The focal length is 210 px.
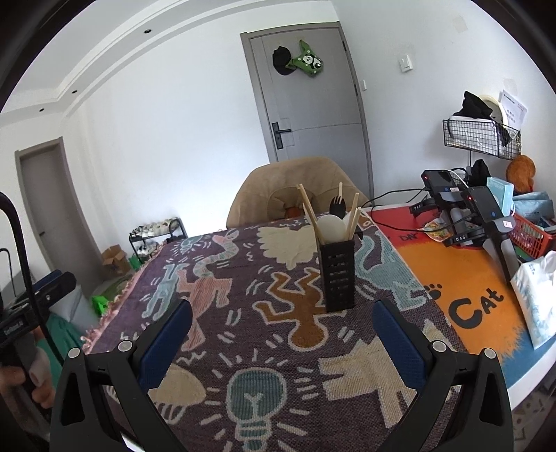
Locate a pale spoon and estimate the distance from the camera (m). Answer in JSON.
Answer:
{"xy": [330, 226], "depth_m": 0.257}

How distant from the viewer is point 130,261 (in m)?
2.055

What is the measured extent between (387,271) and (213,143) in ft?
5.899

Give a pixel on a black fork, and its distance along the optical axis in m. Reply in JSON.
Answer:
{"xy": [336, 205], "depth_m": 0.280}

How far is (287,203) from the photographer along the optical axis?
854mm

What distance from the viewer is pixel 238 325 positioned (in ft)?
1.097

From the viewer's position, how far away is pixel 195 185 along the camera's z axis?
6.174 feet

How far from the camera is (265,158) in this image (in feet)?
5.767

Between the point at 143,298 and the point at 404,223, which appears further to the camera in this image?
the point at 404,223

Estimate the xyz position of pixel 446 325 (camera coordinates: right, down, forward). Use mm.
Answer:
(232, 121, 217)

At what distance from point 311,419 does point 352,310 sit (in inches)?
7.20

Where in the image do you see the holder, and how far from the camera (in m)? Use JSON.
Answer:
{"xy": [337, 275], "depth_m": 0.288}

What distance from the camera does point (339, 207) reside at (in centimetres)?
27.9

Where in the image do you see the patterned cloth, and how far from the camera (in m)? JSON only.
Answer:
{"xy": [243, 313], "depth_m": 0.357}

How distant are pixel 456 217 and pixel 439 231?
66mm

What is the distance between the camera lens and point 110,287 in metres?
1.974

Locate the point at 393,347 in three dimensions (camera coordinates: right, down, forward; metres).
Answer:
(0.051, 0.049, 0.078)

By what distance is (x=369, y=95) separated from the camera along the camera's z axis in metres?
1.285

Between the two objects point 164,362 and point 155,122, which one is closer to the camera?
point 164,362

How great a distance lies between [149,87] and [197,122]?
720 millimetres

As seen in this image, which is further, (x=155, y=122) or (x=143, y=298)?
(x=155, y=122)
